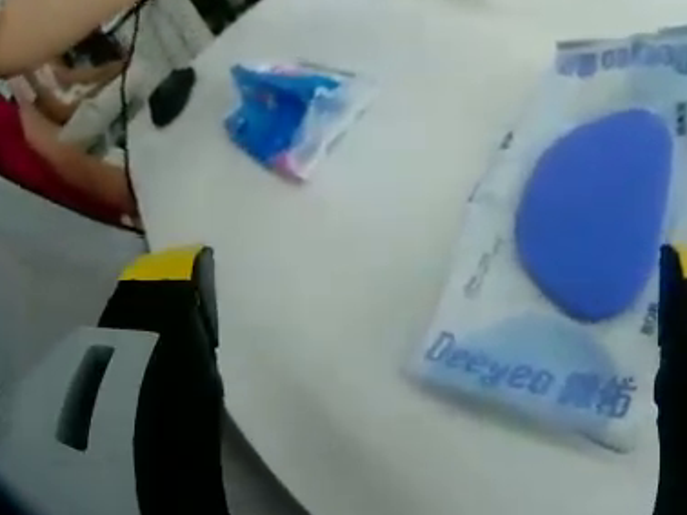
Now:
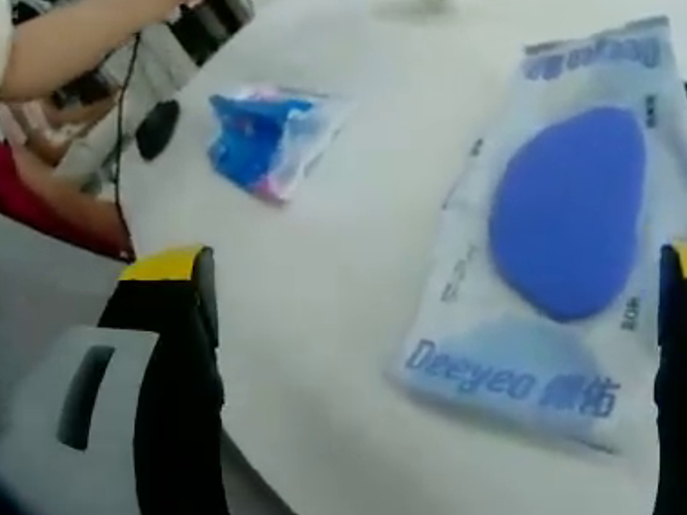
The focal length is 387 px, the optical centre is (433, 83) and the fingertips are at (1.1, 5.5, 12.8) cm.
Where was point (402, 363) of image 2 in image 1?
[421, 354]
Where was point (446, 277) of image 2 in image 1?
[470, 270]
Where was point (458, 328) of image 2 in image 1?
[482, 322]
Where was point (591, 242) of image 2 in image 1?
[616, 245]
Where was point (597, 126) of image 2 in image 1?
[627, 129]
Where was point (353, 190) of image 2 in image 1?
[376, 173]
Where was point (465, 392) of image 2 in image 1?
[487, 386]
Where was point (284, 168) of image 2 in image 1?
[306, 145]
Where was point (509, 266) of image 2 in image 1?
[534, 263]
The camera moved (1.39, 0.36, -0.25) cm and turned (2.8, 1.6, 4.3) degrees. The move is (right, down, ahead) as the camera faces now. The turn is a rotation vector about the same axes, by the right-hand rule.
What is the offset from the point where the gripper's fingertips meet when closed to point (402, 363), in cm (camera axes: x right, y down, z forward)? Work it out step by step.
In image 1: (421, 354)
Lens distortion: too large to triangulate
Depth ~ 13.6 cm
Right of the camera ~ -1.4 cm
Down from the camera ~ 12.2 cm
Offset = (right, down, depth) - fingertips = (-1.4, 12.2, 13.6) - (1.1, 5.5, 12.8) = (-2.5, 6.7, 0.8) cm
Would the fingertips close on that exact spot? no
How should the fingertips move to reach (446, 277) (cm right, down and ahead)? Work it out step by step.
In image 1: (470, 270)
Lens distortion: too large to triangulate
Depth ~ 16.8 cm
Right of the camera ~ 0.6 cm
Down from the camera ~ 9.3 cm
Offset = (right, down, depth) - fingertips = (0.6, 9.3, 16.8) - (1.1, 5.5, 12.8) = (-0.5, 3.8, 4.0) cm
Would the fingertips close on that exact spot? no
